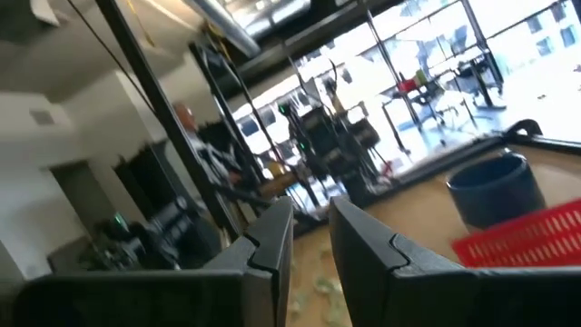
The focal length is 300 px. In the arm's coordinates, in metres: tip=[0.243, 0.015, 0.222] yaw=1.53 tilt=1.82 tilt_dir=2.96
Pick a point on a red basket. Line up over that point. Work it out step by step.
Red basket: at (536, 241)
Going straight down, the gripper lands: below the image
Error right in the image: about 0.190 m
Error up in the image: about 0.216 m
Image right, in the arm's axes = (cos(yaw), sin(yaw)) = (cos(1.53), sin(1.53)) = (0.041, 0.999)
Image up, in the arm's axes = (-sin(yaw), cos(yaw)) = (-0.999, 0.041)
Move = error right * image right + error up * image up = 0.190 * (0.041, 0.999) + 0.216 * (-0.999, 0.041) = (-0.208, 0.199) m
Goal = tip + move = (0.243, 0.015) + (-0.208, 0.199) = (0.035, 0.214) m
Distance to move = sqrt((-0.208)^2 + 0.199^2) = 0.288 m
Already lined up (within 0.02 m)? 0.288 >= 0.02, so no
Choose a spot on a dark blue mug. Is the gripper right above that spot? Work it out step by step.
Dark blue mug: at (493, 187)
Going straight down, the gripper lands: below the image
Error right in the image: about 0.203 m
Error up in the image: about 0.269 m
Image right, in the arm's axes = (cos(yaw), sin(yaw)) = (cos(1.53), sin(1.53)) = (0.041, 0.999)
Image up, in the arm's axes = (-sin(yaw), cos(yaw)) = (-0.999, 0.041)
Move = error right * image right + error up * image up = 0.203 * (0.041, 0.999) + 0.269 * (-0.999, 0.041) = (-0.260, 0.214) m
Goal = tip + move = (0.243, 0.015) + (-0.260, 0.214) = (-0.017, 0.229) m
Distance to move = sqrt((-0.260)^2 + 0.214^2) = 0.337 m
Lined up (within 0.02 m)? 0.337 >= 0.02, so no
